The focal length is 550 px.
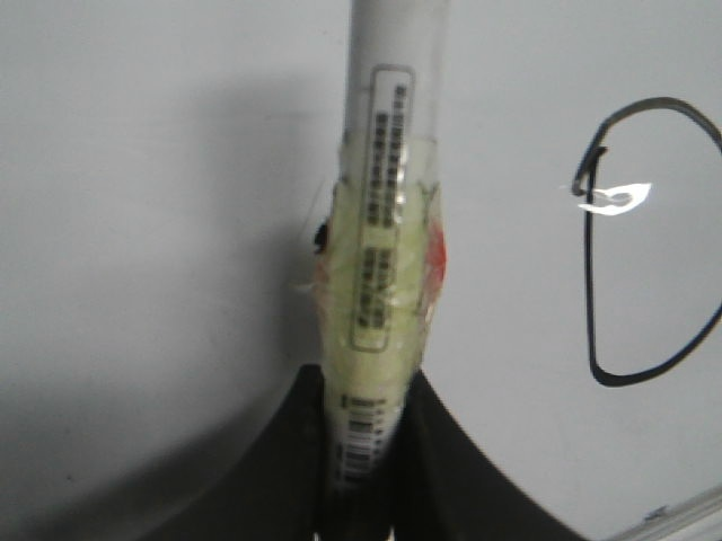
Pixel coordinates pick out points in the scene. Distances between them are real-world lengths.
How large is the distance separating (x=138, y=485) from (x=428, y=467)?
79 millimetres

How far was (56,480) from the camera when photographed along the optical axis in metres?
0.119

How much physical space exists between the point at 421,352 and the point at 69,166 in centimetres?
7.9

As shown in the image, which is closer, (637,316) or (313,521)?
(313,521)

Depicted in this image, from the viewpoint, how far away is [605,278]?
169 millimetres

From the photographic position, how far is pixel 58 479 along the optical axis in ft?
0.390

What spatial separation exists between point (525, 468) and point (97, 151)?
14.3cm

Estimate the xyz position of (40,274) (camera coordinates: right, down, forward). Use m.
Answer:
(-0.065, 0.005, 0.113)

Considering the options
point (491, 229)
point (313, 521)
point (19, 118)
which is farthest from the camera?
point (491, 229)

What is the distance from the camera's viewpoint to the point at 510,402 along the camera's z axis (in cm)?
16.2

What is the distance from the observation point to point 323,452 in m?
0.088

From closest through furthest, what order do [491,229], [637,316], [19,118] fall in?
[19,118]
[491,229]
[637,316]

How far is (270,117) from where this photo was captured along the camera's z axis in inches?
4.92

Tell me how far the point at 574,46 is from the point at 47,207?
13.6 centimetres

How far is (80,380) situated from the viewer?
118mm

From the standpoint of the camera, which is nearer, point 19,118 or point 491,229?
point 19,118

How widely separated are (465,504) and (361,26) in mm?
63

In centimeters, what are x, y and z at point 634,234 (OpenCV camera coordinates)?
(8.3, -0.4, 17.1)

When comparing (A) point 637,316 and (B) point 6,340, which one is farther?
(A) point 637,316

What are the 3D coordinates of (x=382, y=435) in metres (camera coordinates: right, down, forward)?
(0.003, 0.030, 0.089)

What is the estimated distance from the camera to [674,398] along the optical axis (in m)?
0.188

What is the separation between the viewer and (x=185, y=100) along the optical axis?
11.8cm

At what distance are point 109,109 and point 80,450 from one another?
0.072 m
